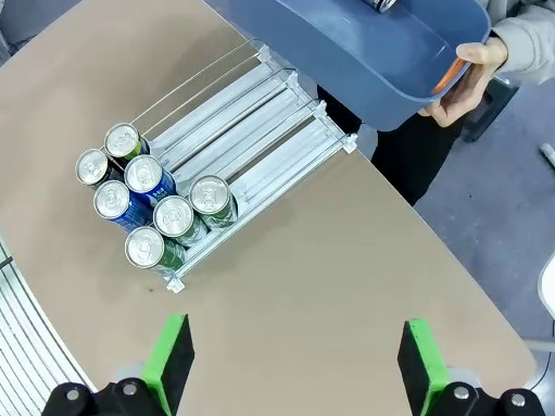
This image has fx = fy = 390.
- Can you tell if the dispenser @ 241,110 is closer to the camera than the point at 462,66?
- No.
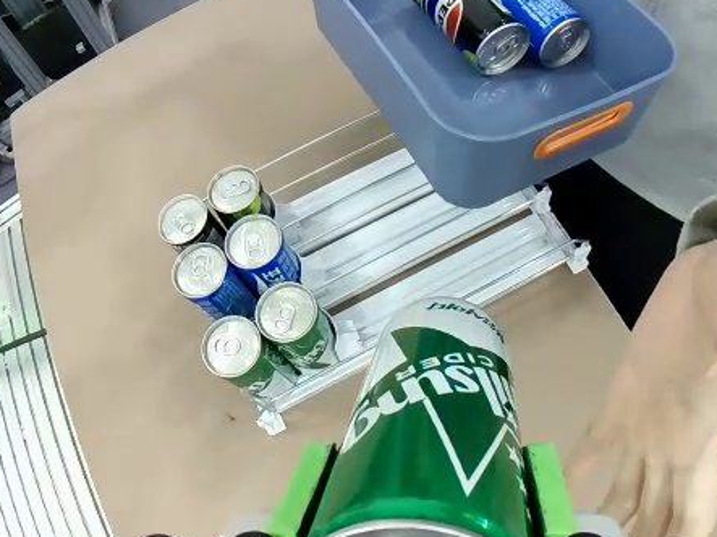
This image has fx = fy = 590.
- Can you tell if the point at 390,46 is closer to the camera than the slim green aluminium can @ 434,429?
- No.
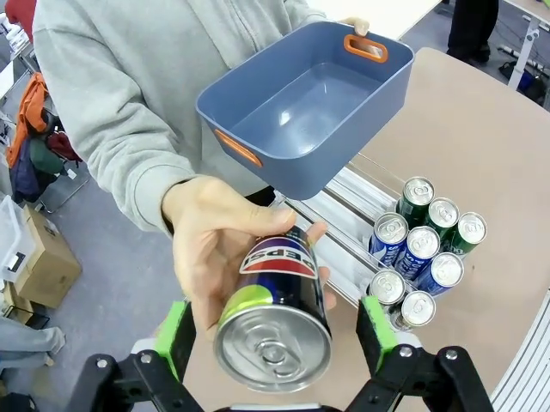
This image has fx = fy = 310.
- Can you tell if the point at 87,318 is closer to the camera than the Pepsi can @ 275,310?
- No.
